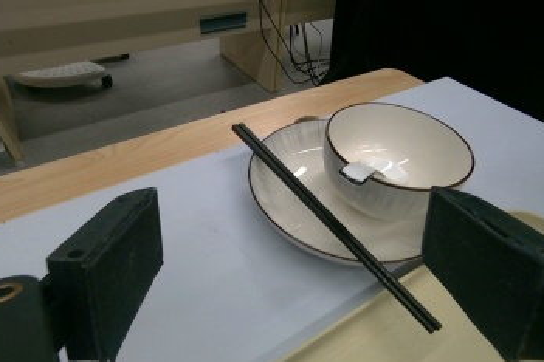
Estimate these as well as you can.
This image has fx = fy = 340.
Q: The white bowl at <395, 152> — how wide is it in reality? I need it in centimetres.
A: about 10.7 centimetres
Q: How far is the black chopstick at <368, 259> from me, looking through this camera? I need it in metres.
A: about 0.220 metres
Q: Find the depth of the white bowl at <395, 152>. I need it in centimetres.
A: about 30.8 centimetres
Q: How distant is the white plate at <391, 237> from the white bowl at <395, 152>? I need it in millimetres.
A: about 82 millimetres
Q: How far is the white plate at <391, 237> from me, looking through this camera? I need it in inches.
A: about 10.8 inches
